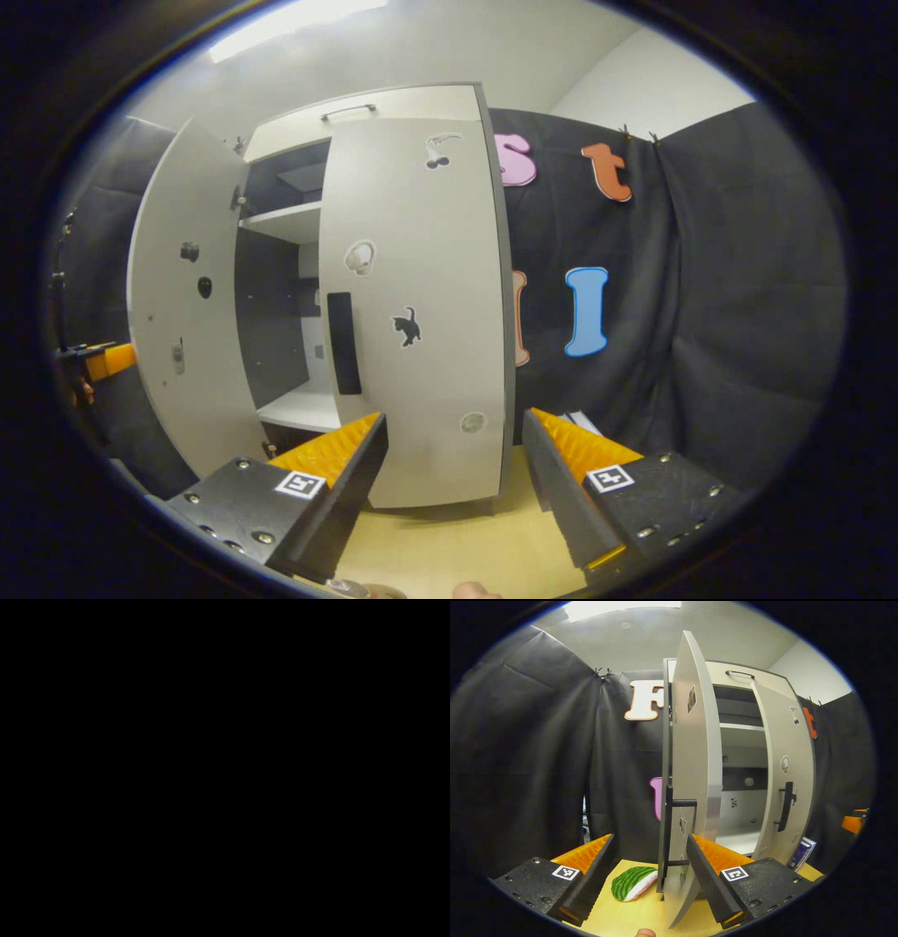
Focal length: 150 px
the spot at column 634, row 758 distance from the green-striped watermelon-slice soft toy at column 633, row 882 (cm):
67.9
line length the tall pale-grey two-door cabinet at column 742, row 741 to the spot at column 556, row 712 (cm):
75.1
farther item, the tall pale-grey two-door cabinet at column 742, row 741 vs the spot at column 634, row 758:
spot at column 634, row 758
